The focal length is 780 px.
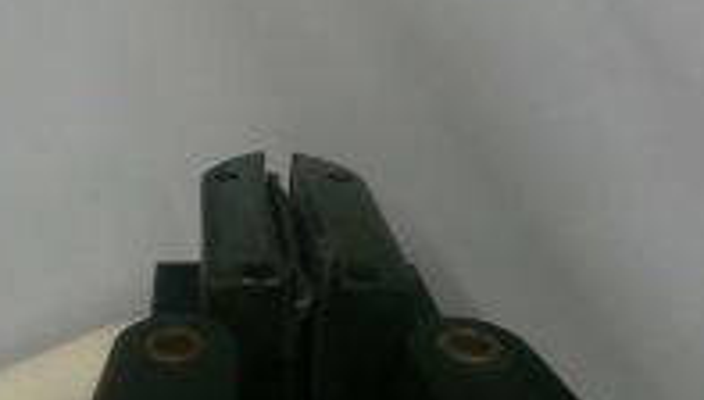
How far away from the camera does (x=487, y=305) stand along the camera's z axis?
142 mm

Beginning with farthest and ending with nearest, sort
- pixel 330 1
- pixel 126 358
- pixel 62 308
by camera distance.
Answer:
pixel 330 1
pixel 62 308
pixel 126 358

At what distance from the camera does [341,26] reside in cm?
15.3

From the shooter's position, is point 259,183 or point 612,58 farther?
point 612,58

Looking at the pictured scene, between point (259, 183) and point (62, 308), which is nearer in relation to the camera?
point (259, 183)

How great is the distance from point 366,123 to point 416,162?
0.038 ft

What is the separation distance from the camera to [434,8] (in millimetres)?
158

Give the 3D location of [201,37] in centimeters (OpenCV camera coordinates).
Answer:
(-2.9, -3.1, 14.7)

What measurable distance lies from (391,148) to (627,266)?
0.046m

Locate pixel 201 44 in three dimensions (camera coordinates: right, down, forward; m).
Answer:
(-0.029, -0.030, 0.146)

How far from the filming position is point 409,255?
0.141 metres

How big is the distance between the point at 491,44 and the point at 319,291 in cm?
9.0

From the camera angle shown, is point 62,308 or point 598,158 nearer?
point 62,308

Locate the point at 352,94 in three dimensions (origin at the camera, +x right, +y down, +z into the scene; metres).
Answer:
(-0.001, -0.020, 0.149)

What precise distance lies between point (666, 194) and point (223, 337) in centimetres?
10.6

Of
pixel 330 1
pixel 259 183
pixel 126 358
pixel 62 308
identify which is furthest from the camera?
pixel 330 1

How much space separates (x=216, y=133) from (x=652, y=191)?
0.080m

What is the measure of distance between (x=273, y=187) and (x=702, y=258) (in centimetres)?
8.3

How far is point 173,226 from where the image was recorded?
5.30 inches

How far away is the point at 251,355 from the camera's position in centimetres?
8.1

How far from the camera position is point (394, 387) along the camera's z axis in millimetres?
81

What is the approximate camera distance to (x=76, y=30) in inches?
5.59

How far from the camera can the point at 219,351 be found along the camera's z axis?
7.2 centimetres
